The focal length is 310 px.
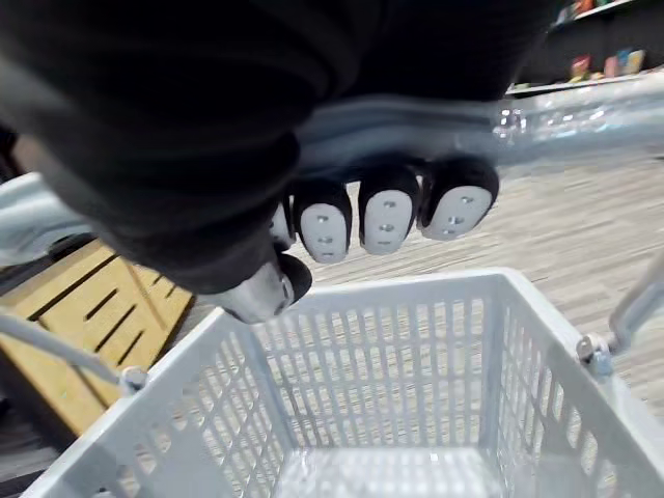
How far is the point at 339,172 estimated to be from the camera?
0.08 metres

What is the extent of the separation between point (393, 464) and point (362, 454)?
33 millimetres

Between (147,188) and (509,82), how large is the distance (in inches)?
2.99

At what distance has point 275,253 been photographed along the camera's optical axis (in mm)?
84

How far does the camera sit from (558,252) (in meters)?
1.26

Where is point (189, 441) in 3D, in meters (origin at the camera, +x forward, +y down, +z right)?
(0.208, 0.120, -0.090)

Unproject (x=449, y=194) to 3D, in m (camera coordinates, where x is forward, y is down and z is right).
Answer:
(0.078, -0.017, 0.031)

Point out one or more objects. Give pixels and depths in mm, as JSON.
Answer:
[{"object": "shiny handle bar", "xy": [580, 112], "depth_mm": 64}, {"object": "latticed basket wall", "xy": [385, 352], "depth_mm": 291}]

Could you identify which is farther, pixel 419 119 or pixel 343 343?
pixel 343 343

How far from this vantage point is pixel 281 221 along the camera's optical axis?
0.08 metres

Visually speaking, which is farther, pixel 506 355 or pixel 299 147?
pixel 506 355

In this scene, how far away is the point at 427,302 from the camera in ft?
0.88

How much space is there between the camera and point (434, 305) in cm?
26.8

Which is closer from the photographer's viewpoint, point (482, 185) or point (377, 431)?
point (482, 185)

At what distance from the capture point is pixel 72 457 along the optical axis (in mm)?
143

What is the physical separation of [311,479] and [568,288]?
109.8 cm

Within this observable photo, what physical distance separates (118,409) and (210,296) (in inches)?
5.57

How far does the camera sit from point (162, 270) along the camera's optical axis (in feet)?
0.22
